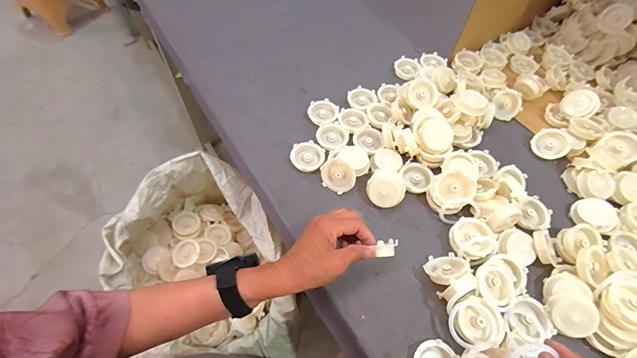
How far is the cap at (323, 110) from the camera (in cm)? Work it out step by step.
Endpoints: (307, 112), (339, 112)
Actual span ~ 6.1 cm
Apparent span = 339 - 307 = 32 px
Focal length ~ 310 px
Depth = focal length * actual span / apparent span = 310 * 6.1 / 32 = 59.1 cm
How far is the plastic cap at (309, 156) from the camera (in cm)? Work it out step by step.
Endpoints: (289, 156), (325, 156)
Actual span ~ 6.2 cm
Apparent span = 325 - 289 = 36 px
Depth = focal length * actual span / apparent span = 310 * 6.2 / 36 = 53.4 cm
